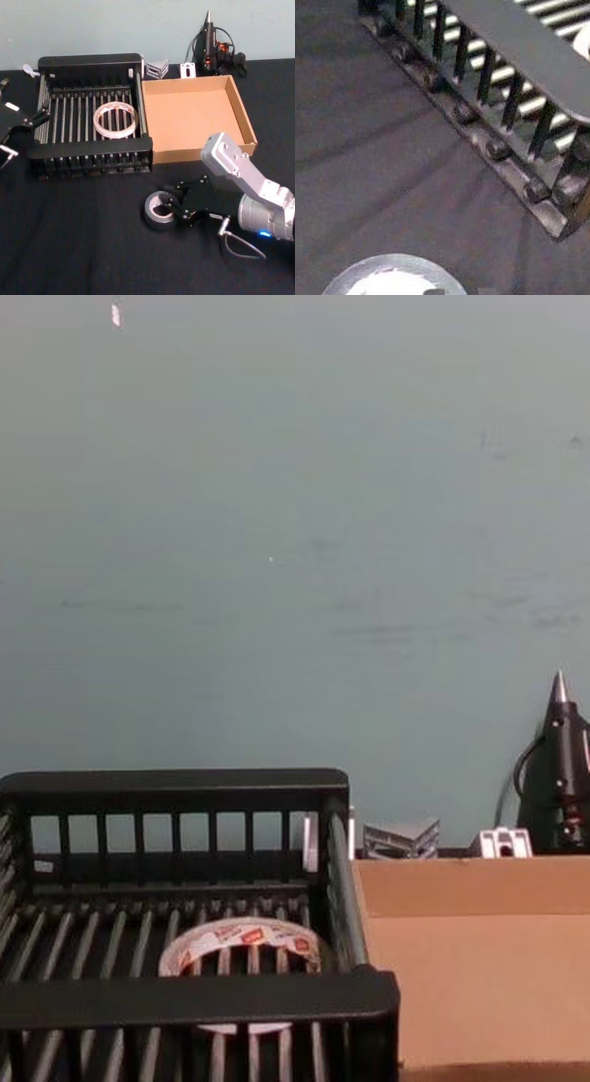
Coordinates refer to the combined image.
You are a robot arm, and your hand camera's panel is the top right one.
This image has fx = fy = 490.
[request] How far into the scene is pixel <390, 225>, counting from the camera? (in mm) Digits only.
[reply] 239
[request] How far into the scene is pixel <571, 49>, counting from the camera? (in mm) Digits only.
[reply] 201
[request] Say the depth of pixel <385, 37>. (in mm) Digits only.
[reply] 340
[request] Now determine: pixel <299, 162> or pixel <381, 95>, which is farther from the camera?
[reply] pixel <381, 95>
